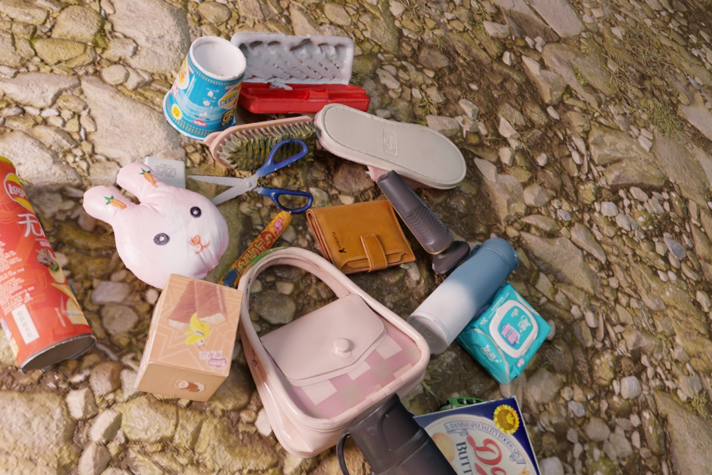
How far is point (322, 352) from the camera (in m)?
0.656
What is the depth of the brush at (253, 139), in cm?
81.2
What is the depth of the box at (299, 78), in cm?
87.4
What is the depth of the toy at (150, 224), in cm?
66.5
